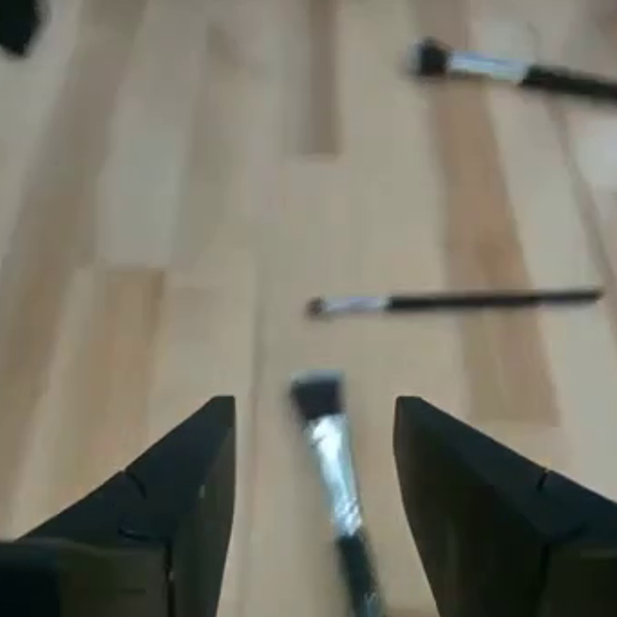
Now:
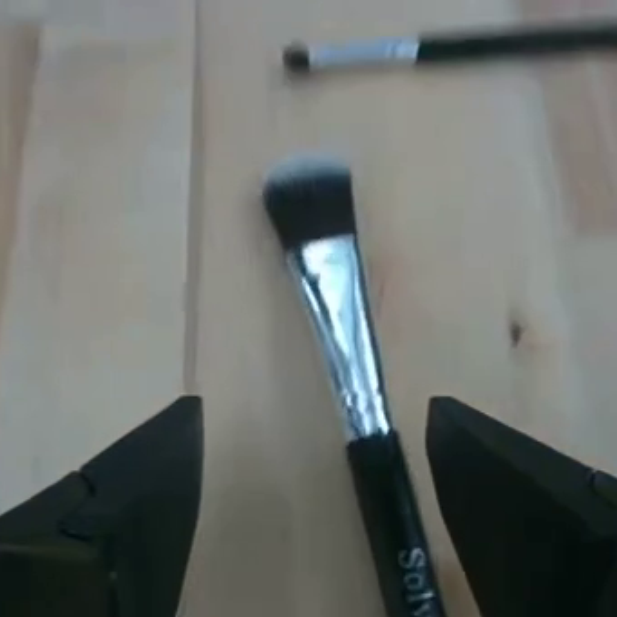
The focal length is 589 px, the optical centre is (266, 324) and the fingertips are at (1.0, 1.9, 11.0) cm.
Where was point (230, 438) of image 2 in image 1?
[265, 548]
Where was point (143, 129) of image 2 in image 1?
[225, 344]
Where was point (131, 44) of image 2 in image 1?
[218, 289]
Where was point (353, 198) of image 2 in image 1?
[343, 391]
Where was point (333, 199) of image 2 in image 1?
[329, 390]
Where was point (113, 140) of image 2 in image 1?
[207, 349]
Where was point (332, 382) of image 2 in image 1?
[328, 504]
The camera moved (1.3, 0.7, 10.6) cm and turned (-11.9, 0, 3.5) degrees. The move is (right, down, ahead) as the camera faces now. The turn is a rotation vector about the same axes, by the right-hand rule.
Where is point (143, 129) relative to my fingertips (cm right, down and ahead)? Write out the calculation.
Same point in image 1: (225, 344)
Lens distortion: small
Without the rotation = (225, 344) rotated by (11.9, 0, -3.5) degrees = (222, 223)
Shift in y = 223 - 129 = 94 px
Pixels from centre = 223 - 324 = -101 px
Depth = (focal length · move down - pixels from centre · move ahead) / shift = (589 · 0.7 - (-101) · 10.6) / 94 = (412.3 - (-1070.6)) / 94 = 1482.9 / 94 = 15.8 cm
Right of the camera = (x - centre x) · depth / focal length = (143 - 266) · 15.8 / 589 = -3.3 cm
Down from the camera = (y - centre y) · depth / focal length = (129 - 324) · 15.8 / 589 = -5.2 cm
Offset = (right, down, depth) - fingertips = (-3.3, -5.2, 15.8) - (1.0, 1.9, 11.0) = (-4.3, -7.1, 4.8) cm
Is that point where the fingertips would close? no
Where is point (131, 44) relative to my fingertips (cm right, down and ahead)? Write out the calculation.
Same point in image 1: (218, 289)
Lens distortion: small
Without the rotation = (218, 289) rotated by (11.9, 0, -3.5) degrees = (210, 166)
Shift in y = 166 - 44 = 122 px
Pixels from centre = 166 - 324 = -158 px
Depth = (focal length · move down - pixels from centre · move ahead) / shift = (589 · 0.7 - (-158) · 10.6) / 122 = (412.3 - (-1674.8)) / 122 = 2087.1 / 122 = 17.1 cm
Right of the camera = (x - centre x) · depth / focal length = (131 - 266) · 17.1 / 589 = -3.9 cm
Down from the camera = (y - centre y) · depth / focal length = (44 - 324) · 17.1 / 589 = -8.1 cm
Offset = (right, down, depth) - fingertips = (-3.9, -8.1, 17.1) - (1.0, 1.9, 11.0) = (-4.9, -10.0, 6.1) cm
Is that point where the fingertips would close? no
